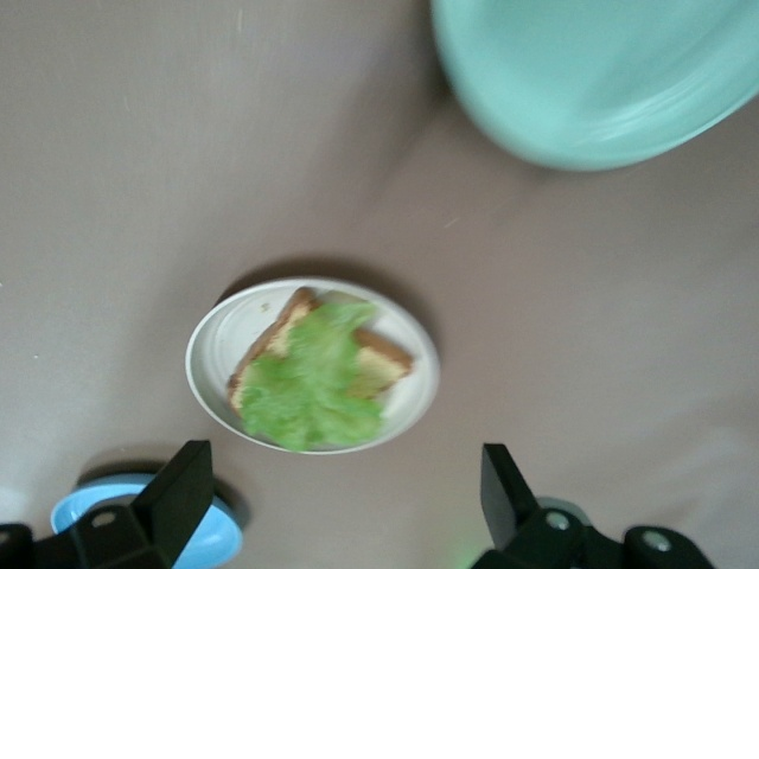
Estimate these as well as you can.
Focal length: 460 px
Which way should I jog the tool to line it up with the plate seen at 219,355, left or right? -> Left
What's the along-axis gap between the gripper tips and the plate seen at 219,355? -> About 21.7 cm
